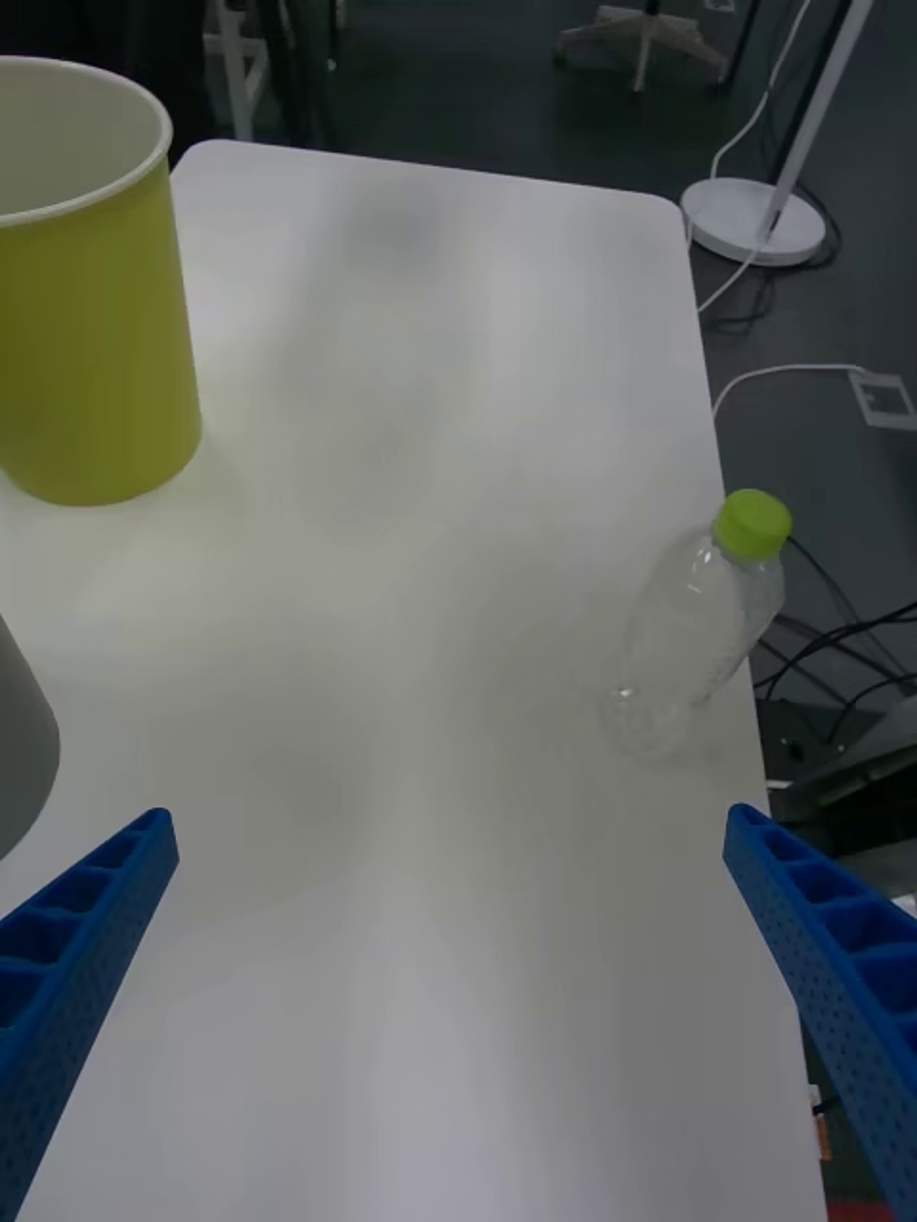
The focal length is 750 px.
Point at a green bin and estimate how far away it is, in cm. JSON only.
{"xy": [86, 289], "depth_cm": 42.8}
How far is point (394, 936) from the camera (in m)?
0.409
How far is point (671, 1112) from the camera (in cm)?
37.1
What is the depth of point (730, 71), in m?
3.015
